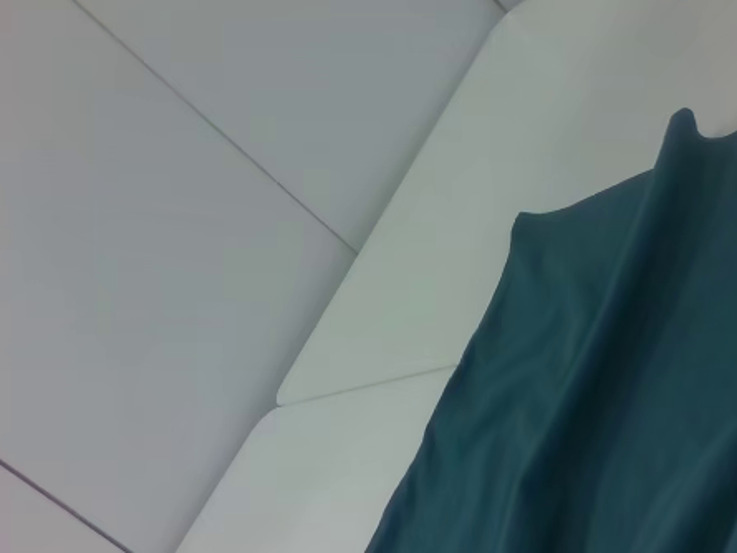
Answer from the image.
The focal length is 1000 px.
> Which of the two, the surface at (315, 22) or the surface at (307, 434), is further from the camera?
The surface at (315, 22).
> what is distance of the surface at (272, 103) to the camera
108.1 cm.
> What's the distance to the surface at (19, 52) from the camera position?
94.4 cm.
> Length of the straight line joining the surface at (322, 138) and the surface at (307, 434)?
39.2 cm.
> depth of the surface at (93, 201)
94.5 cm.
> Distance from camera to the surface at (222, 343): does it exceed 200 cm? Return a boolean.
False
